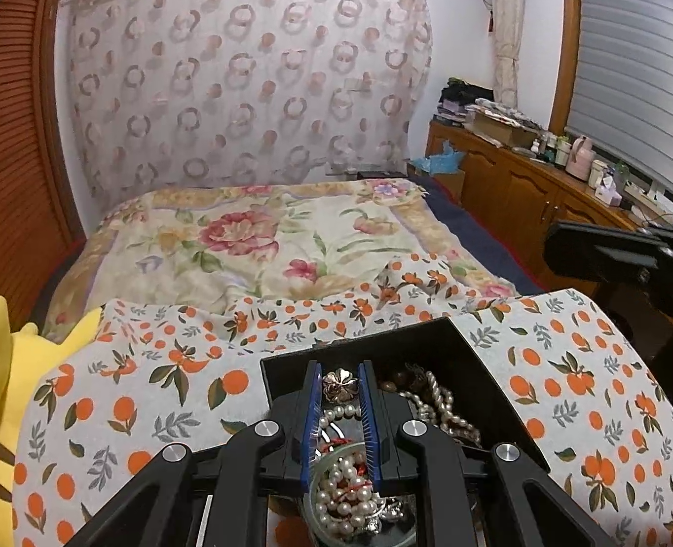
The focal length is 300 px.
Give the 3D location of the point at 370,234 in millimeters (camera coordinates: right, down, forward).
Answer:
(109, -128, 972)

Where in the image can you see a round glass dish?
[361,546]

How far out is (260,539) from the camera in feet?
0.140

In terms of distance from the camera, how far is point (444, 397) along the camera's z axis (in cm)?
19.0

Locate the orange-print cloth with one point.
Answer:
(120,403)

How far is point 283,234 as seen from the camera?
942 mm

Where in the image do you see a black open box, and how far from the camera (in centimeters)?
(445,342), 19.7 centimeters

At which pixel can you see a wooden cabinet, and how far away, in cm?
[514, 181], 136.1 cm

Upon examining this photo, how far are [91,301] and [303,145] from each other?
158.9 cm

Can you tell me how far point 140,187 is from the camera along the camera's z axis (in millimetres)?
1606

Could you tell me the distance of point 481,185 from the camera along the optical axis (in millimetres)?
1603

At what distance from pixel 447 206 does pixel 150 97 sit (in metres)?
1.728

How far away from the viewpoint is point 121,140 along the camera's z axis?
1385mm

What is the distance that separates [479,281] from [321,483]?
772 mm

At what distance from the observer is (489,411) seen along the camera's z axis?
159mm

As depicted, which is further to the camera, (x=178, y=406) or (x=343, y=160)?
(x=343, y=160)

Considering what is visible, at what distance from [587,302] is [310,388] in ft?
1.395

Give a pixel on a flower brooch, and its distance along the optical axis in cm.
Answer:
(339, 383), 18.8 cm

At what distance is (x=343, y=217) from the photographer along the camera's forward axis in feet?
3.476

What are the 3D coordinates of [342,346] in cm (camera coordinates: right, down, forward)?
(0.3, 4.4, 17.7)

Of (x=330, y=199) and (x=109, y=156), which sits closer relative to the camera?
(x=330, y=199)

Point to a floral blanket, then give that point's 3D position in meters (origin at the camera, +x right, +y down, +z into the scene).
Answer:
(263, 240), at (-0.223, -0.101, 0.905)
